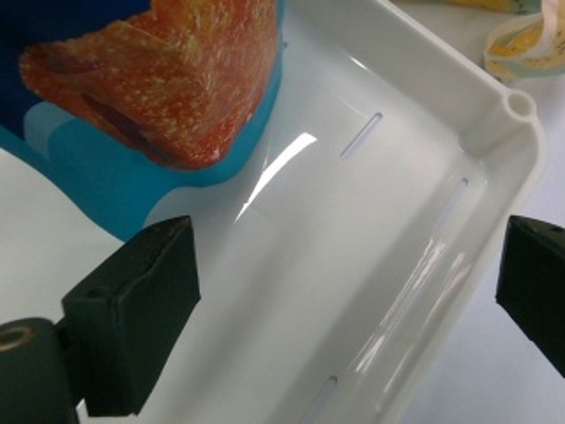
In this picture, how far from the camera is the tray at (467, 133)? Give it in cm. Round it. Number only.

19

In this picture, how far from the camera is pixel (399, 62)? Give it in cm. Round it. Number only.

19

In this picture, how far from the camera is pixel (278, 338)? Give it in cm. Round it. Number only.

16

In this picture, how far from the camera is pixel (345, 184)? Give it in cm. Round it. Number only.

18

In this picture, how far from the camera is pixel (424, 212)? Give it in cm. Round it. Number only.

18

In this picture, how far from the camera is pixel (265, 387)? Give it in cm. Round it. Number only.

15

